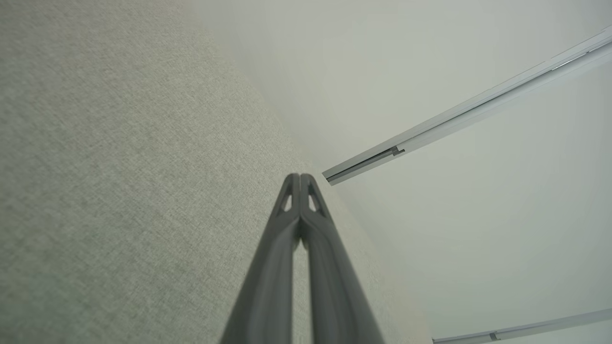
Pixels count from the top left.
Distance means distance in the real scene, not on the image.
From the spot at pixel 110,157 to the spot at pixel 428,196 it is 83.1 centimetres.
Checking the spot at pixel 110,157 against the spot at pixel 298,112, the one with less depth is the spot at pixel 110,157.
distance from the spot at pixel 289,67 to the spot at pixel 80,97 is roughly 56.0 centimetres
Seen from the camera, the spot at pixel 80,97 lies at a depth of 15.0 centimetres.
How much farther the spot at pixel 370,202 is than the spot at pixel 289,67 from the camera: 17.4 centimetres.
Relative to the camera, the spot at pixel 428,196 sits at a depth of 77.6 centimetres.
